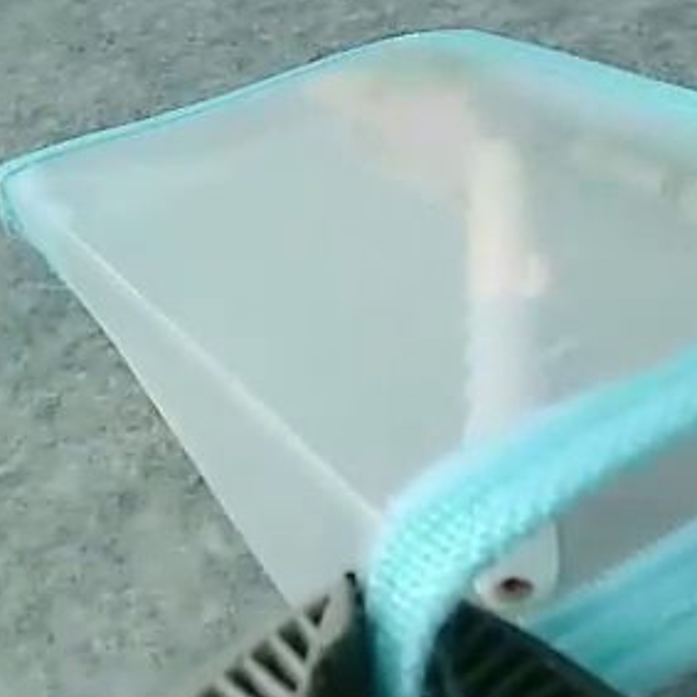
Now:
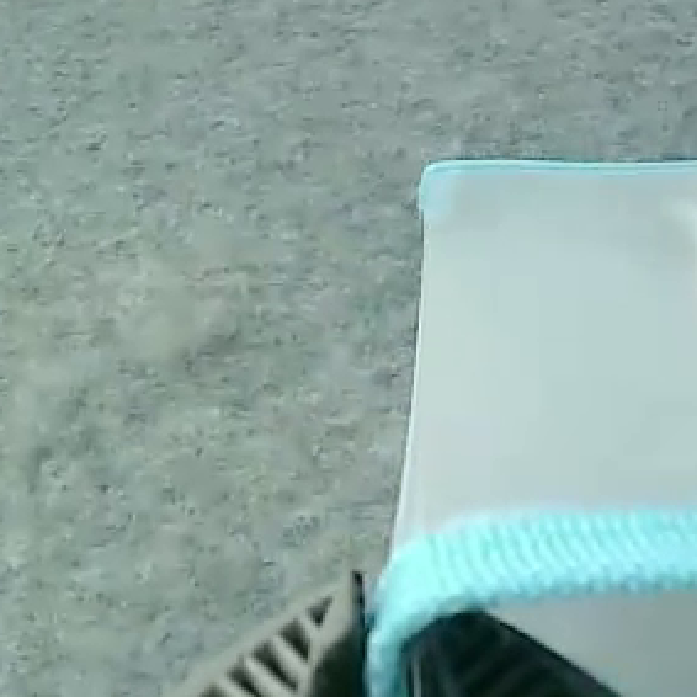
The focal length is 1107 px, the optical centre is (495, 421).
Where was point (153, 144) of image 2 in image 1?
out of view
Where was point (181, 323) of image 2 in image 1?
out of view
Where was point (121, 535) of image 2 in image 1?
out of view
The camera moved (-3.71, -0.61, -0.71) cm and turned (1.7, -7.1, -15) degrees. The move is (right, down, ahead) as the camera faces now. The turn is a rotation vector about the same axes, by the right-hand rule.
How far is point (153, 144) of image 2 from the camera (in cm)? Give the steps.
Same point in image 1: out of view, so can't triangulate
Estimated depth ≈ 31.0 cm
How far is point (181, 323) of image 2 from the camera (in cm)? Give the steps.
Same point in image 1: out of view, so can't triangulate
Estimated depth ≈ 26.9 cm
